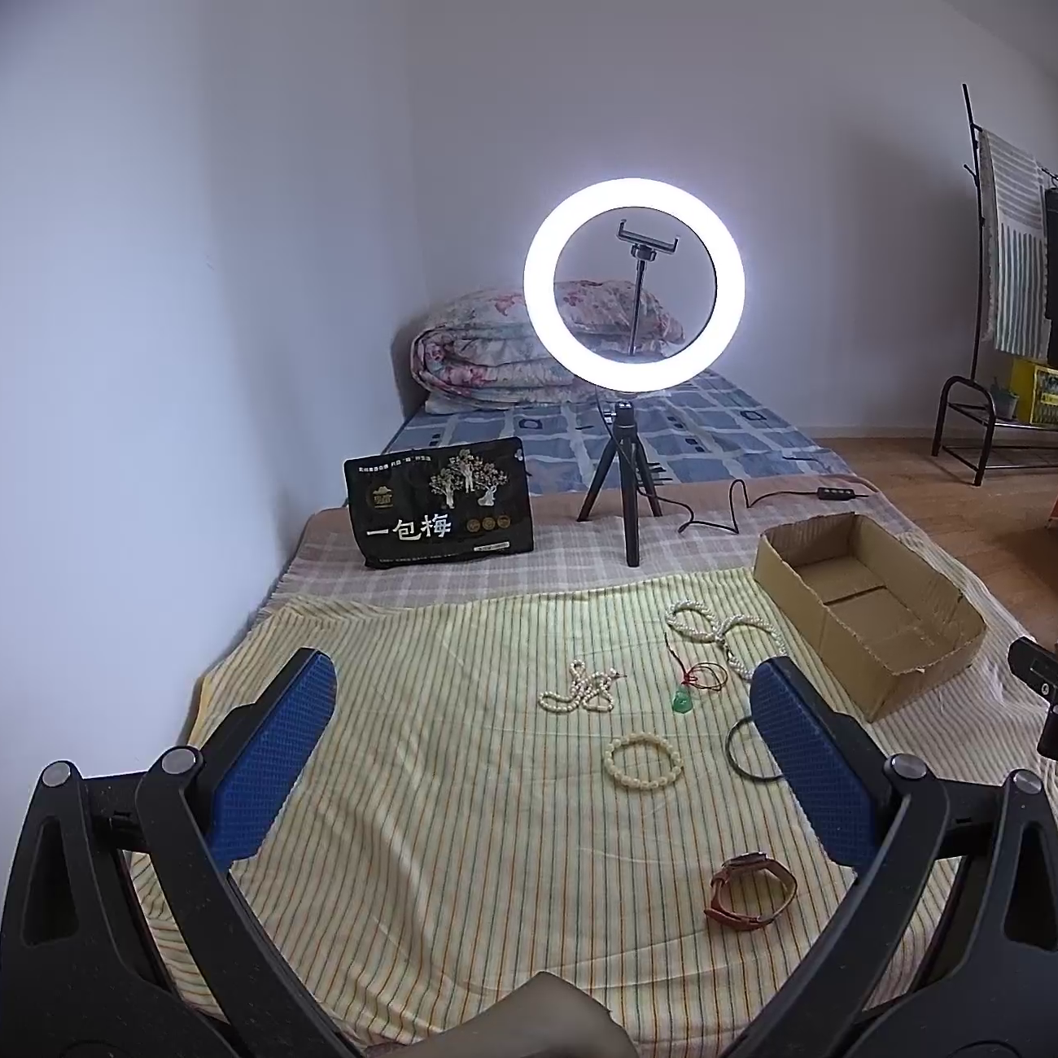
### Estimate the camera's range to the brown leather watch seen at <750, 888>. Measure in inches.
Roughly 9.8 inches from the viewpoint.

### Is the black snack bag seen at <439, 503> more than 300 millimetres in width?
no

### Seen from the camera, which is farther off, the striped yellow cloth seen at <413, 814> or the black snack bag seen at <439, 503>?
It's the black snack bag.

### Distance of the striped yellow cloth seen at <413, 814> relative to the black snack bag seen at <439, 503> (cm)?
Estimated: 39.3 centimetres.

